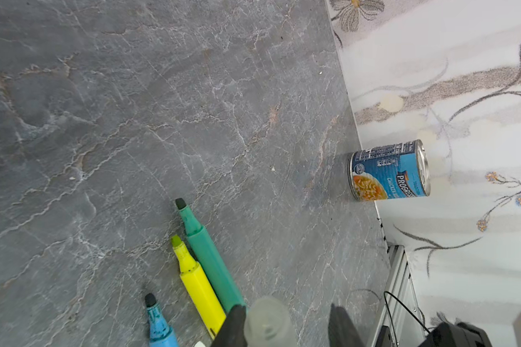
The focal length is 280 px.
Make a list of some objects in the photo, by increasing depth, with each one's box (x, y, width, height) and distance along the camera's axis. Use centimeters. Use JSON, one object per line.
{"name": "green marker", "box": [175, 198, 70, 116], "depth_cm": 21.7}
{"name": "blue tin can", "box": [348, 140, 82, 61], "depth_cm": 41.8}

